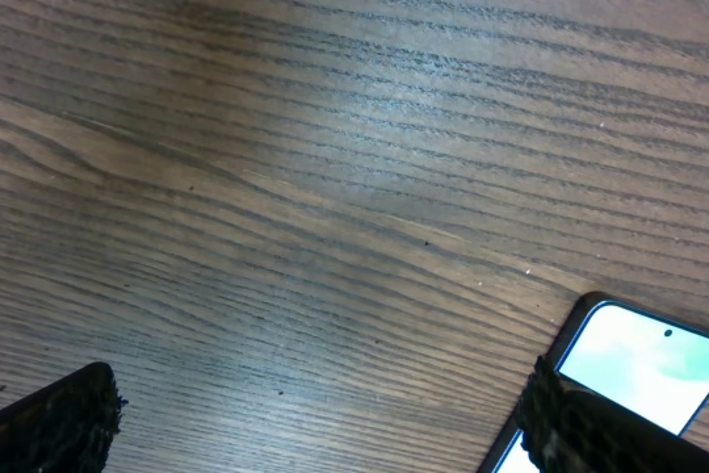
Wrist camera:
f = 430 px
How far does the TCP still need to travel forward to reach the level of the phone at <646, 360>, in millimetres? 65 mm or so.
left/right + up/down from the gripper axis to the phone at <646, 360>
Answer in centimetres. It's 13.3 cm to the right and 5.1 cm down in the gripper's frame.
